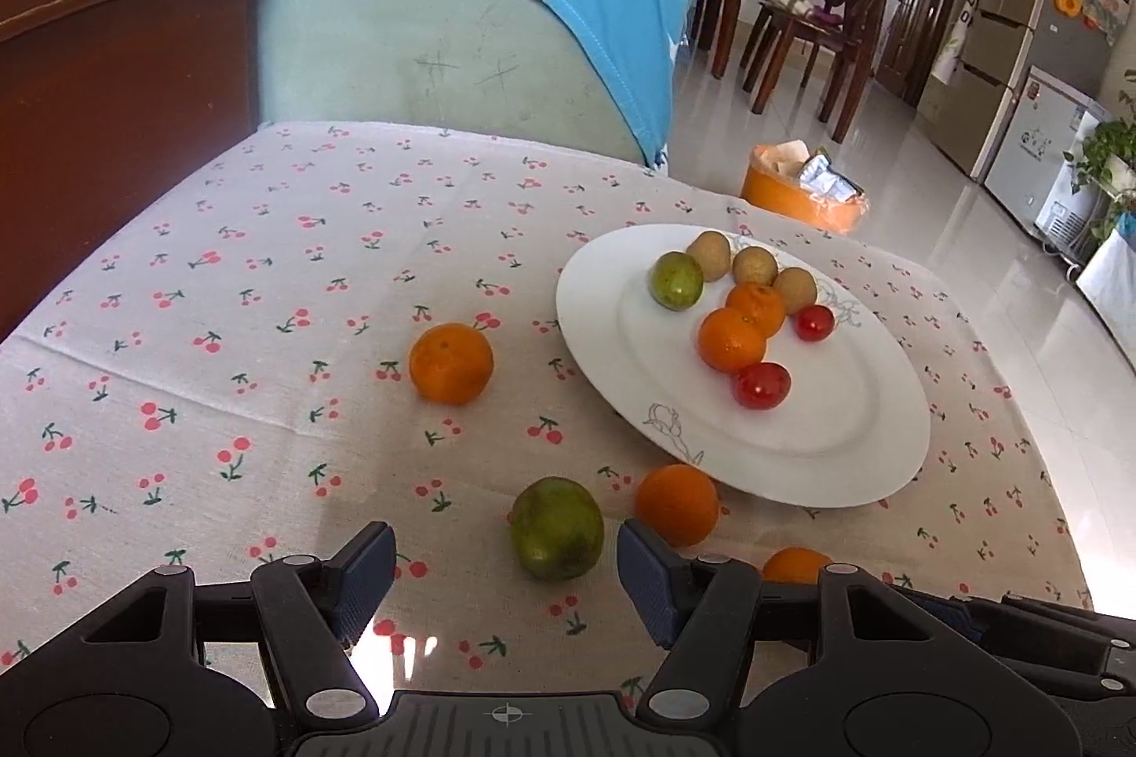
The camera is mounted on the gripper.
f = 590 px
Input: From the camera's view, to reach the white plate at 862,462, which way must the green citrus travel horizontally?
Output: Right.
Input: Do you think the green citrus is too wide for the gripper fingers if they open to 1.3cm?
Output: Yes.
